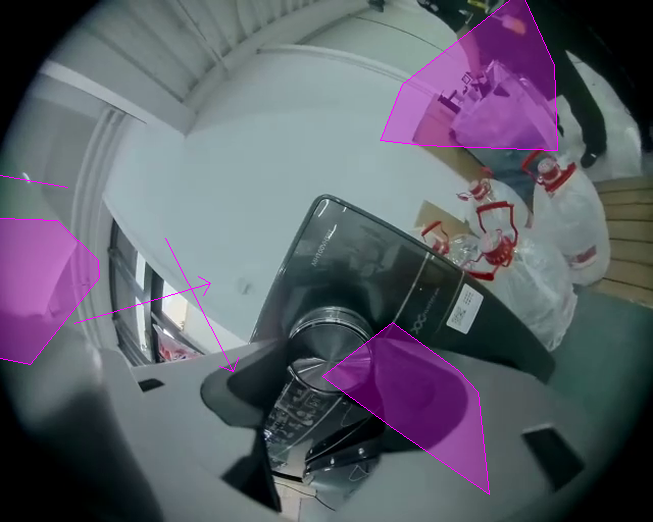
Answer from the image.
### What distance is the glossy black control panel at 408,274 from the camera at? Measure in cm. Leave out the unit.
10.9

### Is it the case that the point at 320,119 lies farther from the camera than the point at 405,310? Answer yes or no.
Yes

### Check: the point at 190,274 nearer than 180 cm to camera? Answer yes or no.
Yes

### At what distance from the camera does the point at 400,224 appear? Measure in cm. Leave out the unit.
86.8

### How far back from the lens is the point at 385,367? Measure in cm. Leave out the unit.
7.8

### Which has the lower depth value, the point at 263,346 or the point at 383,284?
point at 263,346

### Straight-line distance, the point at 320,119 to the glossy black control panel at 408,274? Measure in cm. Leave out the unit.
120.2

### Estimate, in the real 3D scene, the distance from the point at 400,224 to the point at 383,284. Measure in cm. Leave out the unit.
88.6

